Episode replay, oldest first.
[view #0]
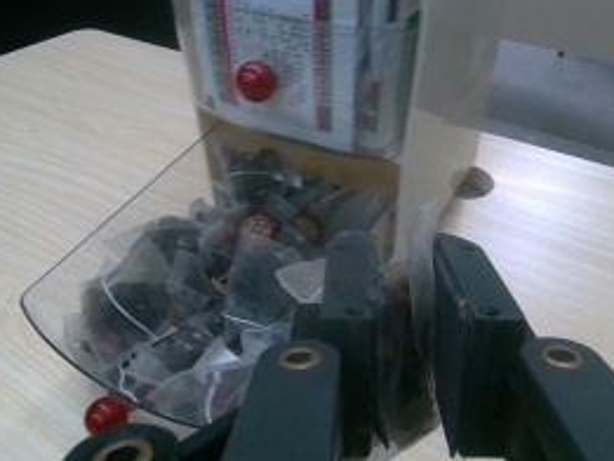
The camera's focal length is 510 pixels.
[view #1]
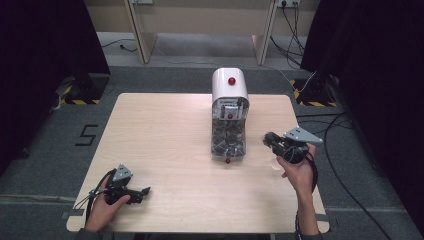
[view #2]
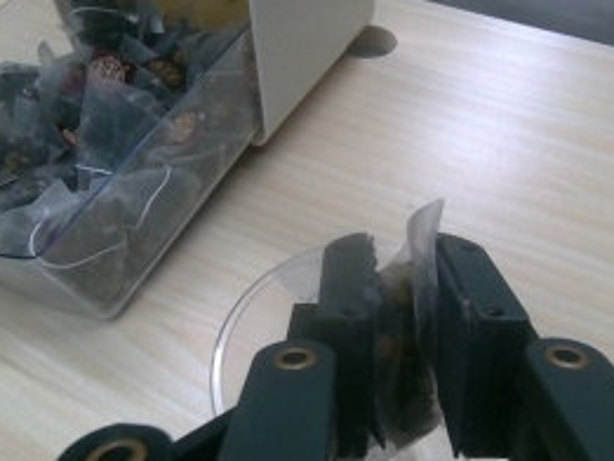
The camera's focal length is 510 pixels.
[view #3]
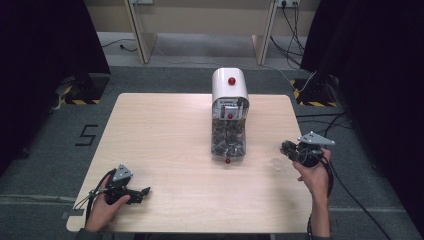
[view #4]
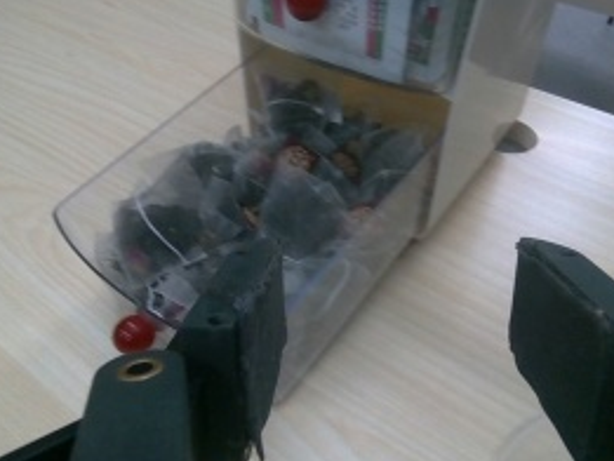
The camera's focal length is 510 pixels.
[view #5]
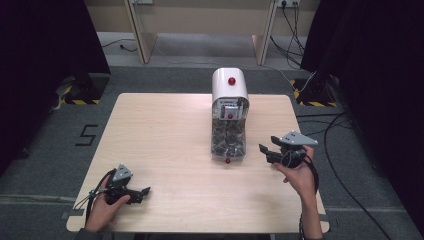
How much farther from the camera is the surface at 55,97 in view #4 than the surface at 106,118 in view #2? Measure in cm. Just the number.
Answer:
17.1
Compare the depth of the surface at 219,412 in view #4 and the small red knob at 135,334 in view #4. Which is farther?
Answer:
small red knob at 135,334 in view #4
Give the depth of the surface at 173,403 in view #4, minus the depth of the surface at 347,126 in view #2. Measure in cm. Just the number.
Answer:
-25.6
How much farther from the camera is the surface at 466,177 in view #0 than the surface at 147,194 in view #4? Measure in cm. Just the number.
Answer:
17.0
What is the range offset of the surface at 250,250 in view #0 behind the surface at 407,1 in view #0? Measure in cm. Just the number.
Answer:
6.0
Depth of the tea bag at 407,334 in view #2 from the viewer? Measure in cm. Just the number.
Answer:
9.2
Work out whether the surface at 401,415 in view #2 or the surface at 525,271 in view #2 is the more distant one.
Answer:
surface at 525,271 in view #2
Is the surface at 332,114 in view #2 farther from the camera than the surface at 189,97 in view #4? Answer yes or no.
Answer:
No.
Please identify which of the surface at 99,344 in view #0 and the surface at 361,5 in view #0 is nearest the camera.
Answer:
surface at 361,5 in view #0
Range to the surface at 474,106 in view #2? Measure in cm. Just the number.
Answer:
32.8
